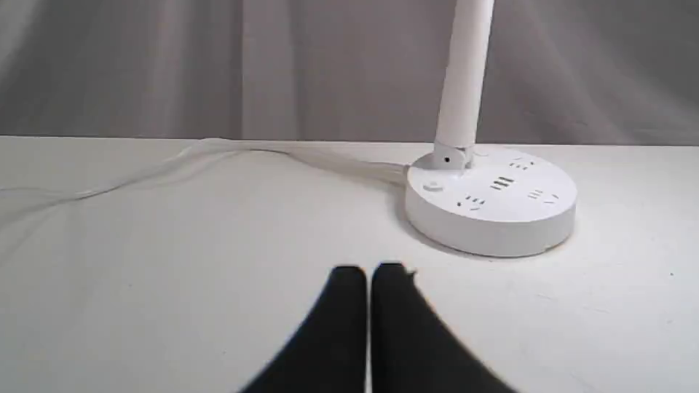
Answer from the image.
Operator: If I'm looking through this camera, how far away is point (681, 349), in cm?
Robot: ~42 cm.
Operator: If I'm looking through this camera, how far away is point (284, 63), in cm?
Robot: ~136 cm.
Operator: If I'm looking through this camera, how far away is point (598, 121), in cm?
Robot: ~151 cm.
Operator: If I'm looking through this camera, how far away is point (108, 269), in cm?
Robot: ~49 cm.
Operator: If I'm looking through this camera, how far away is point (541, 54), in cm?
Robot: ~144 cm.
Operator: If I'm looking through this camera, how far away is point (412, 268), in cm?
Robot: ~50 cm.
